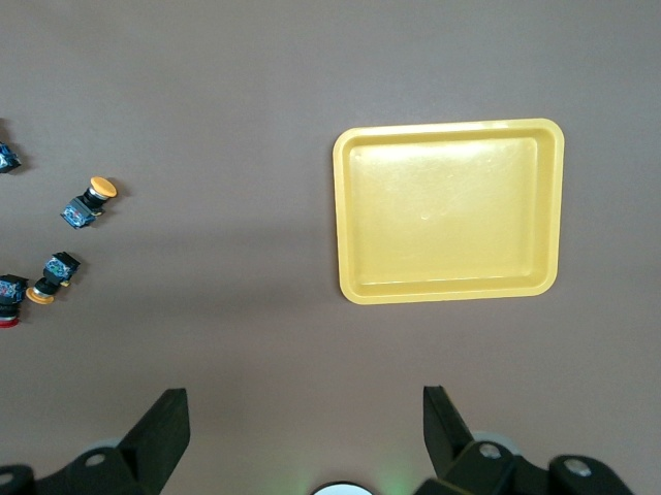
greater camera distance (pixel <165, 104>, pixel <558, 455>) - Pixel <558, 455>.
direct distance pixel <609, 336>–pixel <285, 116> - 633 mm.
depth of pixel <381, 189> - 611 mm.
pixel <609, 336> camera distance - 656 mm.
pixel <285, 116> depth estimate - 589 mm.
viewer distance to pixel <388, 471> - 708 mm.
estimated 3D distance, pixel <529, 354> to pixel <381, 189> - 372 mm.
